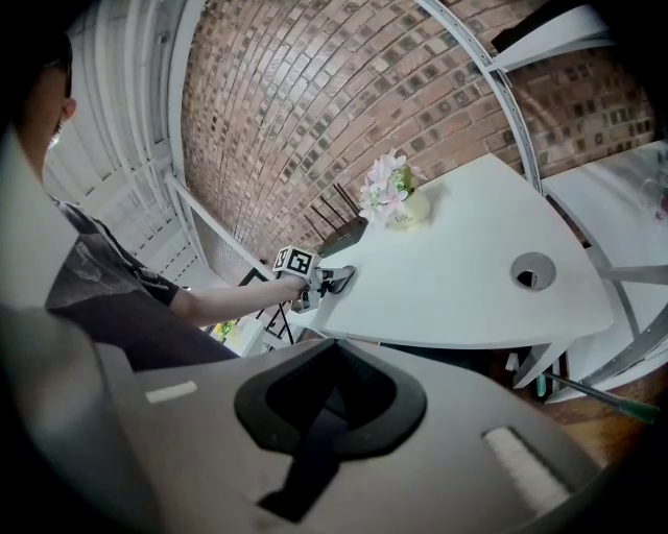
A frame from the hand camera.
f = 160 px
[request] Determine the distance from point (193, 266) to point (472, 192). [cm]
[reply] 470.6 cm
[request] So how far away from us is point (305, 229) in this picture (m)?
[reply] 1.119 m
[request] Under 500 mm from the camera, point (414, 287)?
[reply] Yes
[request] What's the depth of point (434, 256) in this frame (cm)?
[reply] 29.2 cm
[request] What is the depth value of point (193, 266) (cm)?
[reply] 301.1 cm
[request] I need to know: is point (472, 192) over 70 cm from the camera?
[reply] No
